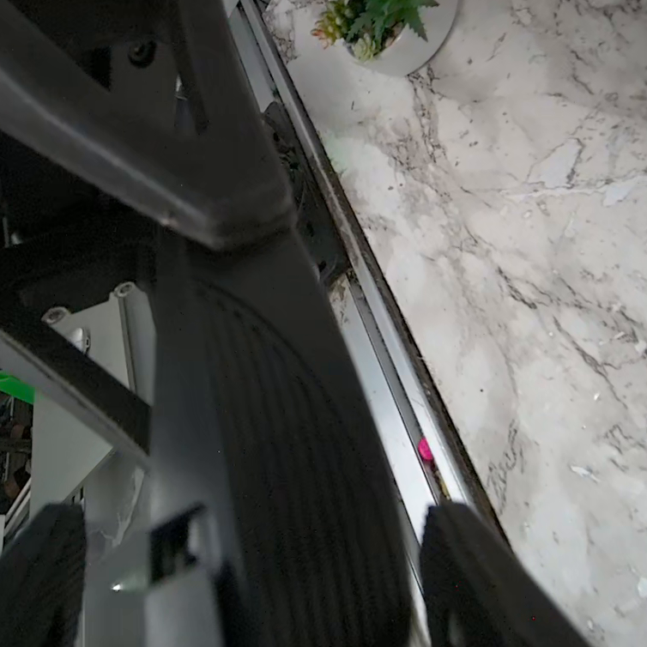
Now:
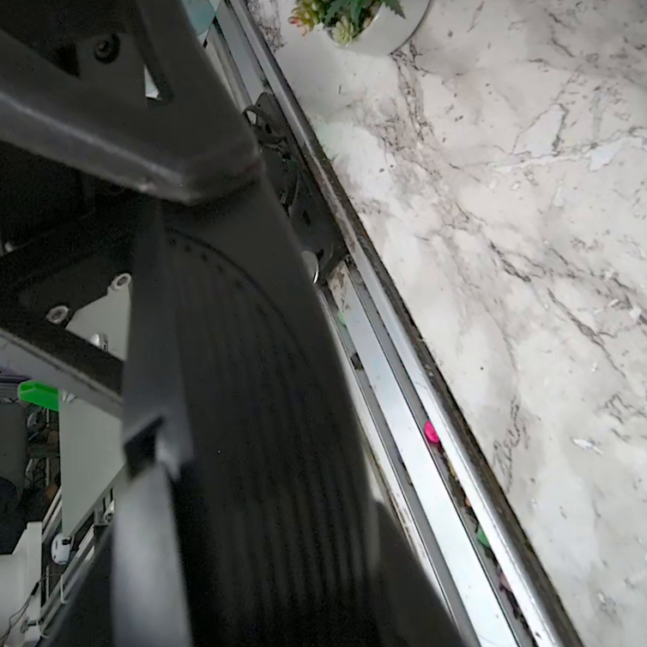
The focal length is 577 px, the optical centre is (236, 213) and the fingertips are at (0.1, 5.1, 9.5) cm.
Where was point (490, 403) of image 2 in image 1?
[488, 425]
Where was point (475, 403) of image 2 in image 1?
[472, 424]
